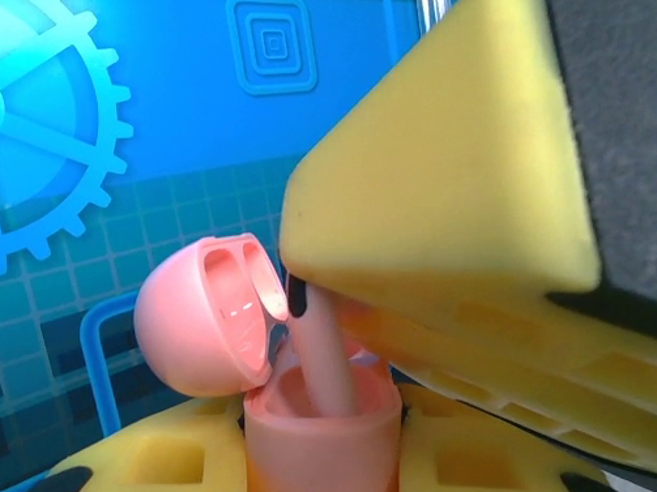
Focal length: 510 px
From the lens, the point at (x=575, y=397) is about 6.9 centimetres away.
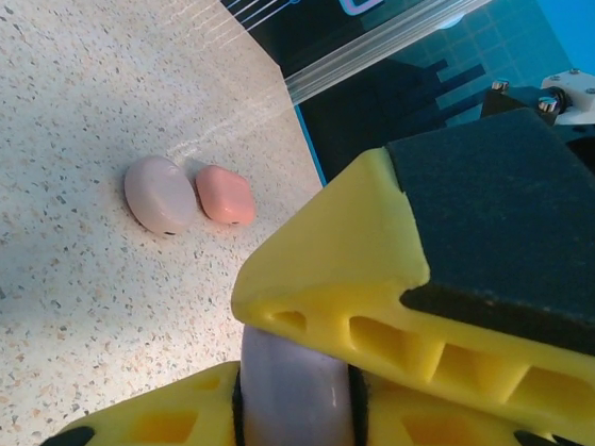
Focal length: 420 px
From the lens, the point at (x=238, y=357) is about 27.3 centimetres away.
